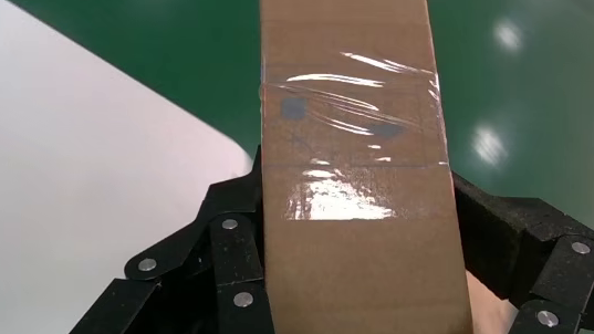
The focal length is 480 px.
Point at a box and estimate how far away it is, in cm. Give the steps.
Location: (363, 256)
Endpoints: (264, 198), (449, 173)
Size in pixels = √((449 − 264)² + (198 − 173)²) = 187 px
Real size ≈ 5.0 cm
Distance from the camera = focal length × real size ÷ size in pixels = 480 × 5.0 ÷ 187 = 12.8 cm
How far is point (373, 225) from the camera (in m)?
0.12
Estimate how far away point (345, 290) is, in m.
0.12
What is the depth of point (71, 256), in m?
0.21
